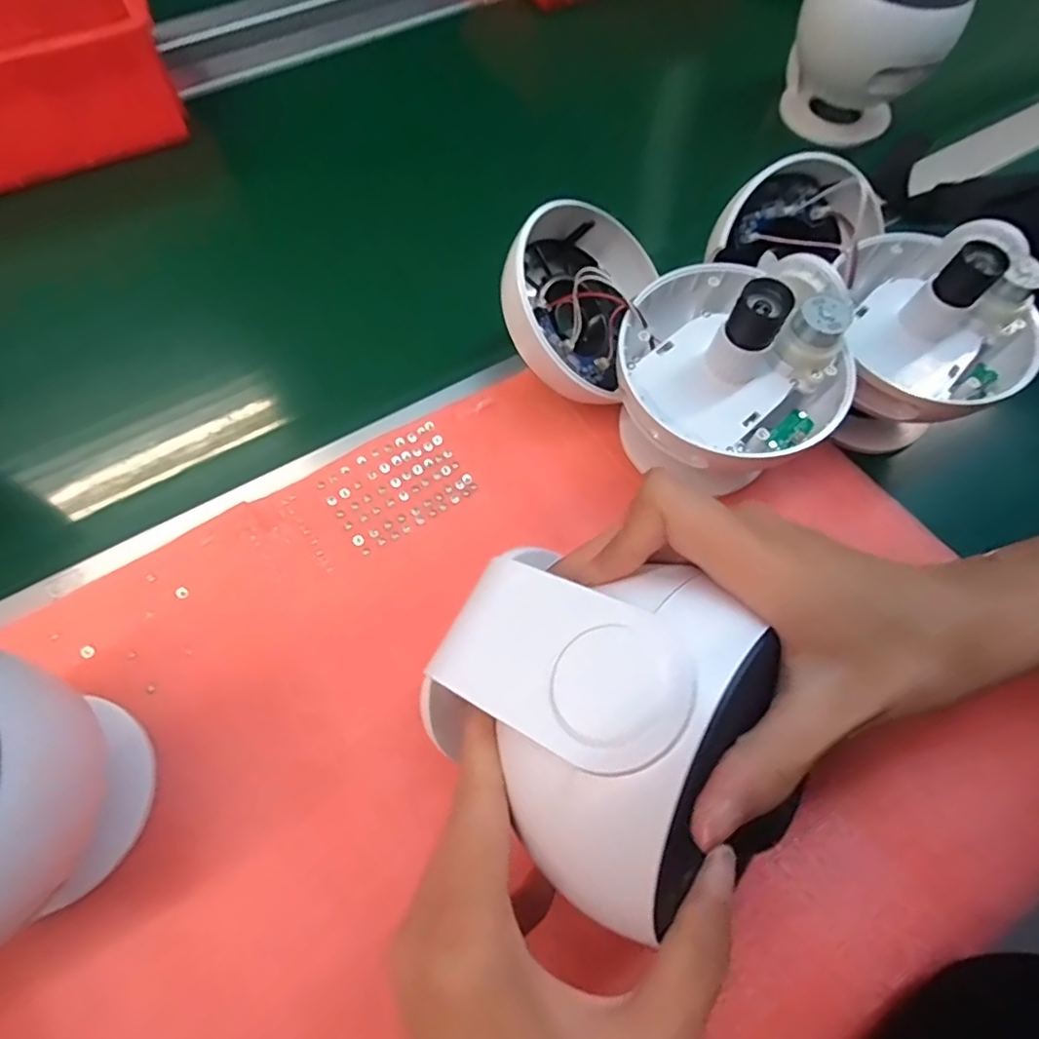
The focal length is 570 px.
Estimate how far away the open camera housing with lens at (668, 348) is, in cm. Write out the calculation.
Endpoints: (500, 301), (856, 386)
Real size ≈ 20.5 cm
Size in the image = √((856 − 500)² + (386 − 301)²) = 366 px
Depth = focal length × real size / size in the image = 570 × 20.5 / 366 = 31.9 cm
